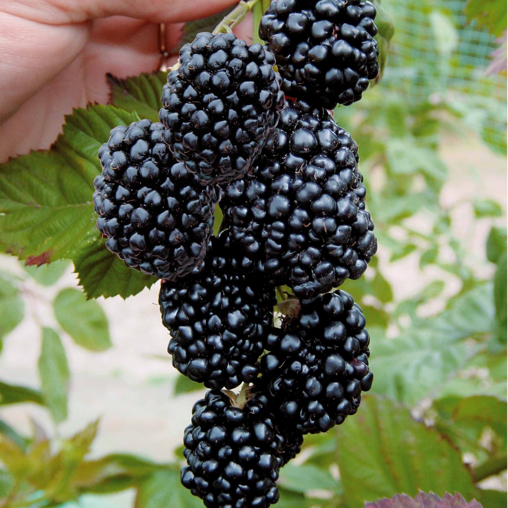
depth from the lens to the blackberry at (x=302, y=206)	15.0 centimeters
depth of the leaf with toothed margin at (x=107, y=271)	18.3 centimeters
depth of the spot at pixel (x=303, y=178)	15.1 centimeters
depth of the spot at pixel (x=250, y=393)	16.6 centimeters
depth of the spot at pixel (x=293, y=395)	15.8 centimeters
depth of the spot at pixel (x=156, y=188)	15.4 centimeters
